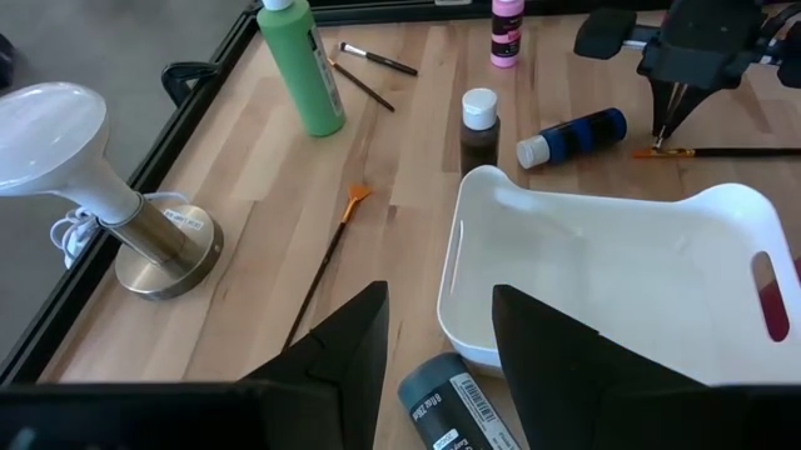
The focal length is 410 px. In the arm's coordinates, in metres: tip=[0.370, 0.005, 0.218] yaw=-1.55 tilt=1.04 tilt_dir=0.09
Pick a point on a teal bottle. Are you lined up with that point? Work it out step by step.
Teal bottle: pixel (295, 68)
Going straight down, the gripper lands at: (455, 437)
Offset right in the image ≈ -0.129 m
Offset up in the image ≈ 0.312 m
Image right, in the arm's axes = (cos(yaw), sin(yaw)) = (cos(-1.55), sin(-1.55)) = (0.021, -1.000)
Image up, in the arm's axes = (-sin(yaw), cos(yaw)) = (1.000, 0.021)
Move = offset right × image right + offset up × image up = -0.129 × (0.021, -1.000) + 0.312 × (1.000, 0.021) = (0.309, 0.136) m
New position = tip + move = (0.370, 0.005) + (0.309, 0.136) = (0.679, 0.141) m
Distance to move = √(0.309² + 0.136²) = 0.338 m
Lined up (within 0.02 m)? 0.338 ≥ 0.02, so no
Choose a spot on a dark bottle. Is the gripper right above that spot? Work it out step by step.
Dark bottle: pixel (479, 136)
Going straight down, the gripper lands at: (455, 437)
Offset right in the image ≈ 0.036 m
Offset up in the image ≈ 0.211 m
Image right, in the arm's axes = (cos(yaw), sin(yaw)) = (cos(-1.55), sin(-1.55)) = (0.021, -1.000)
Image up, in the arm's axes = (-sin(yaw), cos(yaw)) = (1.000, 0.021)
Move = offset right × image right + offset up × image up = 0.036 × (0.021, -1.000) + 0.211 × (1.000, 0.021) = (0.212, -0.032) m
New position = tip + move = (0.370, 0.005) + (0.212, -0.032) = (0.582, -0.027) m
Distance to move = √(0.212² + (-0.032)²) = 0.214 m
Lined up (within 0.02 m)? 0.214 ≥ 0.02, so no
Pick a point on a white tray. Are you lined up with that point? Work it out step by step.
White tray: pixel (635, 264)
Going straight down, the gripper lands at: (455, 437)
Offset right in the image ≈ 0.150 m
Offset up in the image ≈ 0.126 m
Image right, in the arm's axes = (cos(yaw), sin(yaw)) = (cos(-1.55), sin(-1.55)) = (0.021, -1.000)
Image up, in the arm's axes = (-sin(yaw), cos(yaw)) = (1.000, 0.021)
Move = offset right × image right + offset up × image up = 0.150 × (0.021, -1.000) + 0.126 × (1.000, 0.021) = (0.129, -0.147) m
New position = tip + move = (0.370, 0.005) + (0.129, -0.147) = (0.499, -0.142) m
Distance to move = √(0.129² + (-0.147)²) = 0.196 m
Lined up (within 0.02 m)? 0.196 ≥ 0.02, so no
